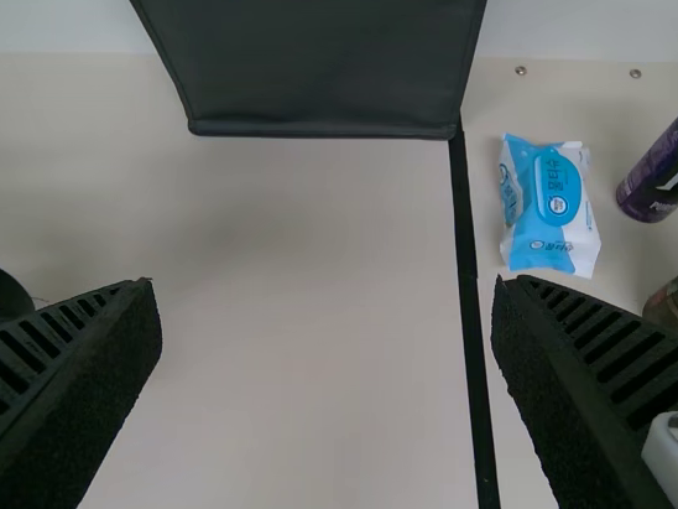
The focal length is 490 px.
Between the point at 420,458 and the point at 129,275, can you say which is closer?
the point at 420,458

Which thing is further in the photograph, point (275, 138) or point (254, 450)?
point (275, 138)

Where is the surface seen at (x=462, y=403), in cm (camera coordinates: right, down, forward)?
(10.7, 12.9, 41.7)

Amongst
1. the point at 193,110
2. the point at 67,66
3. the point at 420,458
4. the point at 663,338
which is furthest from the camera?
the point at 67,66

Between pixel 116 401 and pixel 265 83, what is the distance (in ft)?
1.431

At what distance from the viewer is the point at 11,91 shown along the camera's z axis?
582 millimetres

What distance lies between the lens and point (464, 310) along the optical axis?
454 millimetres

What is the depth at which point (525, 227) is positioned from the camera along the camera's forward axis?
1.425ft

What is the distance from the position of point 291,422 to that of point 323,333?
83 mm

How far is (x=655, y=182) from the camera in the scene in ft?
1.439

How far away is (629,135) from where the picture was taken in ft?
1.766

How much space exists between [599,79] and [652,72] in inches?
2.79

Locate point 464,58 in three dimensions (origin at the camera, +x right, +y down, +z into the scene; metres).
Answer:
(0.116, -0.181, 0.445)

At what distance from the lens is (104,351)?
9.0cm

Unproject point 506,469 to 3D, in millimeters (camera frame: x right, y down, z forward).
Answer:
(139, 179, 393)

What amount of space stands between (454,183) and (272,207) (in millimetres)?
193

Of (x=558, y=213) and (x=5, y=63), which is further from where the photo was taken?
(x=5, y=63)

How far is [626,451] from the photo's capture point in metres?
0.063

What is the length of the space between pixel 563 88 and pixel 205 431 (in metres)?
0.540

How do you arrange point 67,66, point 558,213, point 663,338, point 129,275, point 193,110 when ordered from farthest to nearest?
point 67,66 → point 193,110 → point 129,275 → point 558,213 → point 663,338

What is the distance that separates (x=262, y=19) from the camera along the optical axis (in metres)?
0.417

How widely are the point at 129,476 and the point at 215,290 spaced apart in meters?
0.171

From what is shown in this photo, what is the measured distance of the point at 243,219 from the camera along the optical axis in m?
0.501
